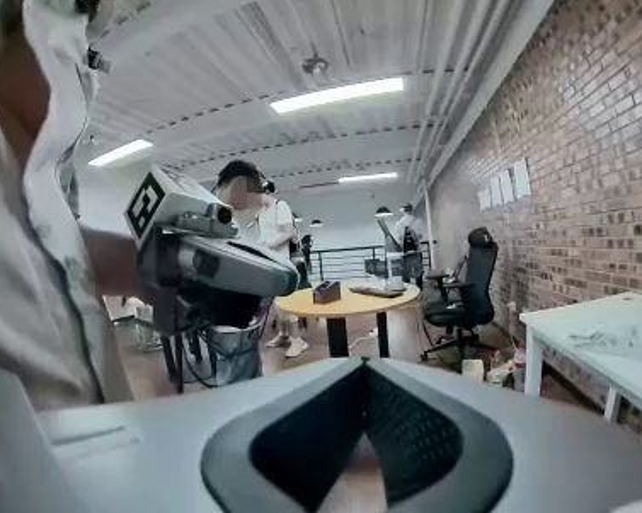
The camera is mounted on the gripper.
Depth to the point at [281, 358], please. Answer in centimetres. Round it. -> 249
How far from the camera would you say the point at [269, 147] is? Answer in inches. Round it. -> 176
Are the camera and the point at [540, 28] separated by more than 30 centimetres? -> Yes.
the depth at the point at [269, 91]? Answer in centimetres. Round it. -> 268
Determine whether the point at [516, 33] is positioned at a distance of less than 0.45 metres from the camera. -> No.
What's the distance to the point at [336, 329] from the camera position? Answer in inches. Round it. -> 61
